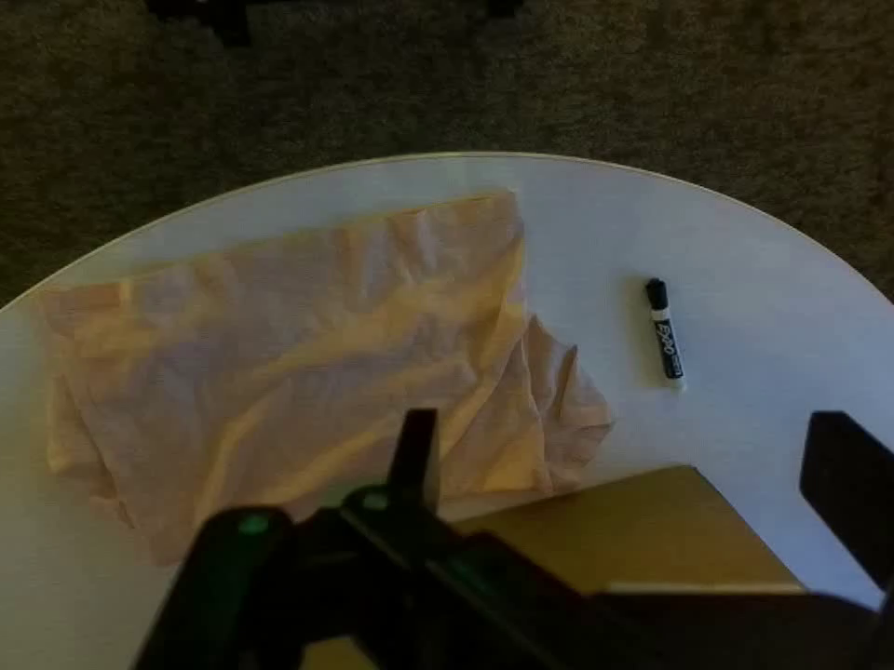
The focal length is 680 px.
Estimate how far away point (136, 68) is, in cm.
112.8
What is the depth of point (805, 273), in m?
0.66
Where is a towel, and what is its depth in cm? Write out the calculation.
Location: (305, 353)
Edges: (50, 430), (550, 336)
Size in pixels = sqrt((550 - 50)^2 + (430 - 336)^2) = 509 px
True size: about 44.2 cm
Distance from the camera = focal length * true size / size in pixels = 680 * 44.2 / 509 = 59.0 cm
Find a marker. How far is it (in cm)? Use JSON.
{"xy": [666, 335], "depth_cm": 65.4}
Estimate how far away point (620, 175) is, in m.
0.59
